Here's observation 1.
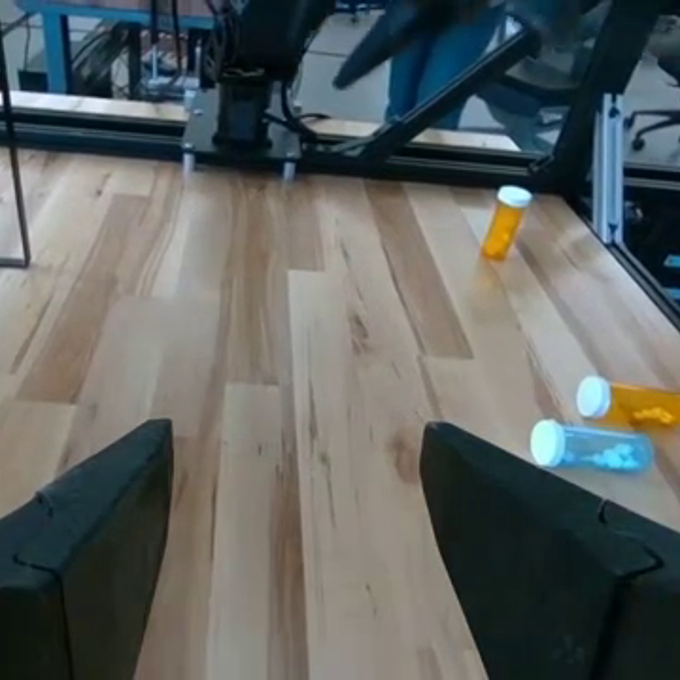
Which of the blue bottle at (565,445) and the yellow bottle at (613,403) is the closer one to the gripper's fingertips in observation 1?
the blue bottle

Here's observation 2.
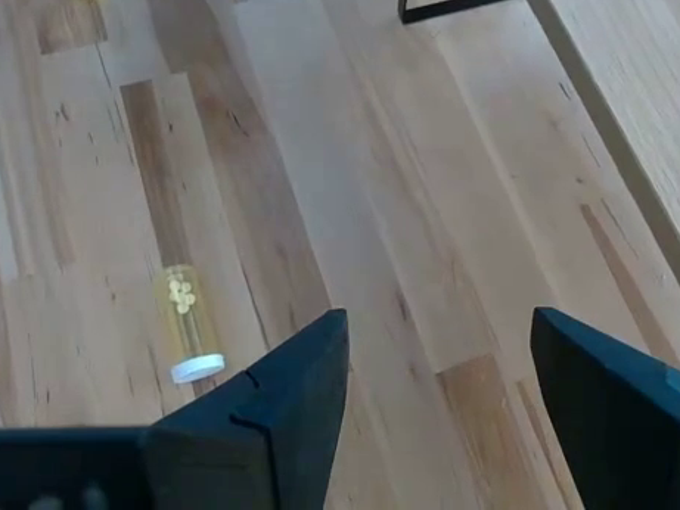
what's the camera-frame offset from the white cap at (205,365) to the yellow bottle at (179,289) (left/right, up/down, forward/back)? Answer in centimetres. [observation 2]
left by 2.6 cm, up by 3.9 cm, forward by 2.4 cm

